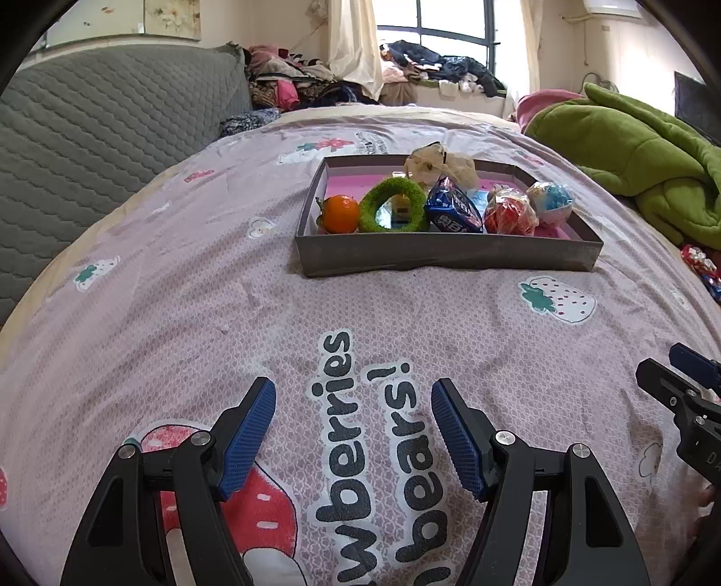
### I want to know how far the shallow rectangular gray cardboard tray at (445,256) is from the camera.
209 millimetres

### What's the 3D distance the pale pink waffle-textured quilt at (188,315) to the blue-and-pink wrapped ball at (550,200)?
348 millimetres

### Say the depth of the blue-and-pink wrapped ball at (550,200).
221 millimetres

### How big is the depth gap between the pale pink waffle-textured quilt at (188,315) and pixel (402,525)?
93 millimetres

### What is the true 3D distance from the shallow rectangular gray cardboard tray at (445,256) to the glossy blue snack packet at (452,209)?
39 millimetres

### Depth check: is pixel (568,321) in front of the red cellophane-wrapped ball at (508,212) from the camera's point of view? Return a boolean.
true

### Give me the depth of the glossy blue snack packet at (452,209).
201 millimetres

### 300 millimetres — is pixel (546,166) closer than that to the camera? Return a boolean.
false

